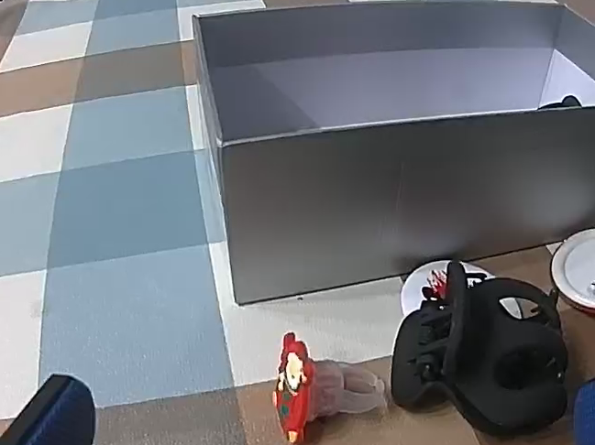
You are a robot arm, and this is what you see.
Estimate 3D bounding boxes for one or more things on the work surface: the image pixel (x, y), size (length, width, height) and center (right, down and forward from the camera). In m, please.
- red figurine clip: [306, 390], [0.029, 0.023, 0.024], [0.009, 0.047, 0.151] m

